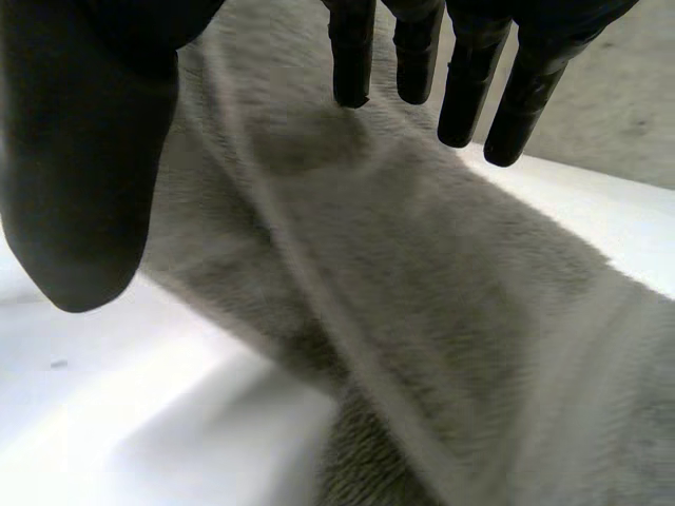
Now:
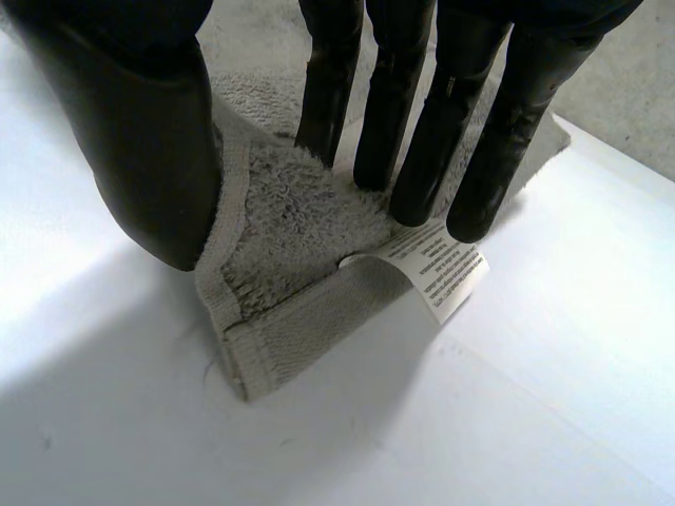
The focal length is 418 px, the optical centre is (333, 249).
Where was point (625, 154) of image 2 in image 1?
out of view
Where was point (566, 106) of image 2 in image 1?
out of view
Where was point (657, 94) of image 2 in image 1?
out of view
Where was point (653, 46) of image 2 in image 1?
out of view
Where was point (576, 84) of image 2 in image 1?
out of view
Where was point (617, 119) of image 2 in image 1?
out of view
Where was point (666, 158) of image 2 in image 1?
out of view
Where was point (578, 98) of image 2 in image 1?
out of view
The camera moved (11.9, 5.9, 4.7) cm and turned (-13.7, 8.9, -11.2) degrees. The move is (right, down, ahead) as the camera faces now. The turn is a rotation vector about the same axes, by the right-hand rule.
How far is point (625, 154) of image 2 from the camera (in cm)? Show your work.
Match in image 1: out of view, so can't triangulate
Estimated depth ≈ 55.1 cm
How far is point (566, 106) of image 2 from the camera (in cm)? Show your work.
Match in image 1: out of view, so can't triangulate
Estimated depth ≈ 56.0 cm
